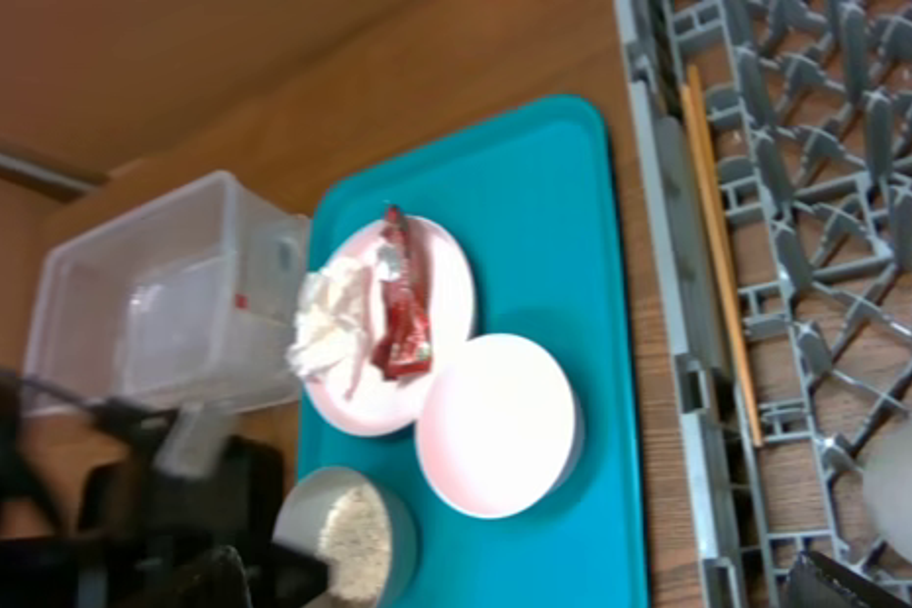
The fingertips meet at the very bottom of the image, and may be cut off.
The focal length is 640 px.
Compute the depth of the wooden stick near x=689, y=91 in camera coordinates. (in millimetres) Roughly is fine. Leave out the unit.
425

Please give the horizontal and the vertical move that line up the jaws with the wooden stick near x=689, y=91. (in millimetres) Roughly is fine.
116 to the right; 53 up

